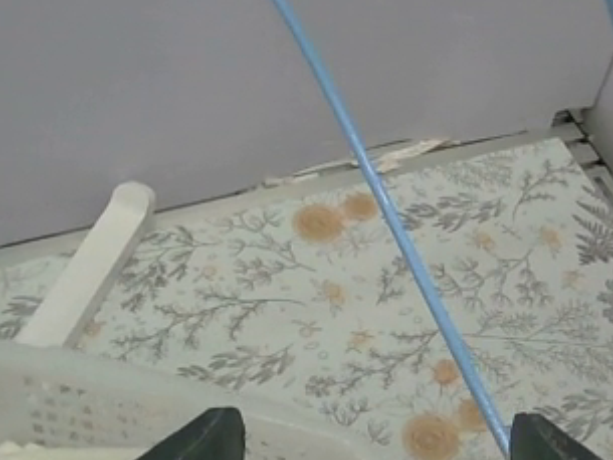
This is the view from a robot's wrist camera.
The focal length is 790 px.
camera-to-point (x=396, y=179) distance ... 68.2 cm
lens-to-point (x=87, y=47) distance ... 53.9 cm
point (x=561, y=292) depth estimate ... 61.9 cm
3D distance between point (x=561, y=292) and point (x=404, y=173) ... 16.9 cm
